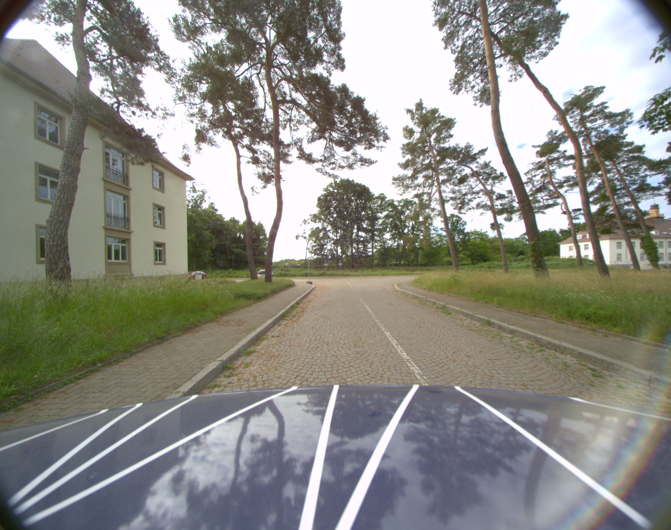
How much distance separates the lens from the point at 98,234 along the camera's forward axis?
652 inches

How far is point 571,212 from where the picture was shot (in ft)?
112

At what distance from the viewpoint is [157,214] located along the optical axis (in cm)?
2232

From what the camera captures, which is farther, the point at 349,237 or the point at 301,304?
the point at 349,237

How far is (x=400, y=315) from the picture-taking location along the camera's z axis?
27.5 ft

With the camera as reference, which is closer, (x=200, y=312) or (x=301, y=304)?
(x=200, y=312)

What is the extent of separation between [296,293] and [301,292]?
699 mm

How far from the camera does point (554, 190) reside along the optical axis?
3495 centimetres

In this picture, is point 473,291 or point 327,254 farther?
point 327,254

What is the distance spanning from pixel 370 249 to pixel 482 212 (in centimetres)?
4337

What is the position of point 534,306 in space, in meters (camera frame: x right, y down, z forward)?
(6.15, 1.19, 7.32)

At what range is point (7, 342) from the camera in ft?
10.4

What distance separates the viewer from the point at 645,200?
110 ft

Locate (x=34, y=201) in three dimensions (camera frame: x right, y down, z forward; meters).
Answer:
(-16.83, -3.66, 13.12)

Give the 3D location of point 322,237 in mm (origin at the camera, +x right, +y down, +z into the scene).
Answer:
(-4150, -8394, 66993)

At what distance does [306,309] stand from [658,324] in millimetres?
9300

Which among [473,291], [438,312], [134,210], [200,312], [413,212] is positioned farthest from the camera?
[413,212]

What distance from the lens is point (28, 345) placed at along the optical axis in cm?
338

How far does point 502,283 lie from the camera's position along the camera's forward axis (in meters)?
8.53

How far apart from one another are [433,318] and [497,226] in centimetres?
2555

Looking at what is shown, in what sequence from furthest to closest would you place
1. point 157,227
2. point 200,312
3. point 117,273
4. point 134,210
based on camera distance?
point 157,227 > point 134,210 > point 117,273 > point 200,312

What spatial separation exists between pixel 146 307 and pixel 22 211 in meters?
14.7

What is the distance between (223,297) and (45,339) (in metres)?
5.83
